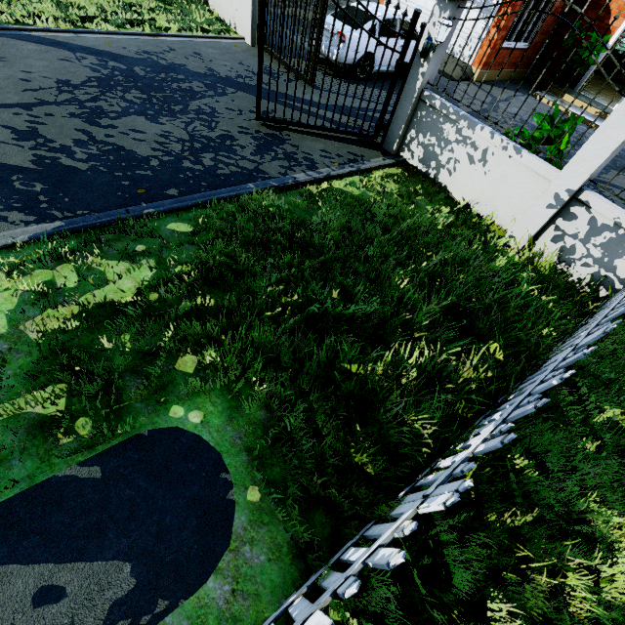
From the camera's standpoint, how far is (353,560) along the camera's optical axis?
1.97 m

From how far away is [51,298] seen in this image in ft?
10.8

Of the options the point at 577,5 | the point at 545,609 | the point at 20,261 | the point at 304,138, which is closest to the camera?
the point at 545,609

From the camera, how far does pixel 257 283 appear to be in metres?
3.89

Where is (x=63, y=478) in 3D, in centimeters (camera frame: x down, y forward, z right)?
(126, 238, -189)

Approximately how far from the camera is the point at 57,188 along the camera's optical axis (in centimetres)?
428

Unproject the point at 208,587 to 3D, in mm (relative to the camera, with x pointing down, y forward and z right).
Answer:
(1929, 2193, -730)

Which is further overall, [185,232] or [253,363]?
[185,232]

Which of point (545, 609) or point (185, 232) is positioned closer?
point (545, 609)

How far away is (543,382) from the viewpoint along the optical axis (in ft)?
9.16

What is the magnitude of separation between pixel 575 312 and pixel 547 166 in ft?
7.44

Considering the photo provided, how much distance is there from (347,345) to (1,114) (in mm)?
6592

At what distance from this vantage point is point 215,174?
5184 mm

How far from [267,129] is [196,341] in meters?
5.16

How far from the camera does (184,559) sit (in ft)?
7.39

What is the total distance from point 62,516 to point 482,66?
1598 cm

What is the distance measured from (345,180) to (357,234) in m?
1.74

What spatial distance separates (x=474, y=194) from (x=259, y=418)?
5607 millimetres

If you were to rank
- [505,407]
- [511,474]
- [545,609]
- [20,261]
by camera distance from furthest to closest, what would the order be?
[20,261]
[505,407]
[511,474]
[545,609]

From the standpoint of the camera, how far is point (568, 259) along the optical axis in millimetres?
5051

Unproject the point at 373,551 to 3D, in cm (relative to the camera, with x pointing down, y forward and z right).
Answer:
(139, 182, 35)

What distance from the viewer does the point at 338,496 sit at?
2.71 m

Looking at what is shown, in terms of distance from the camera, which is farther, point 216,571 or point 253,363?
point 253,363
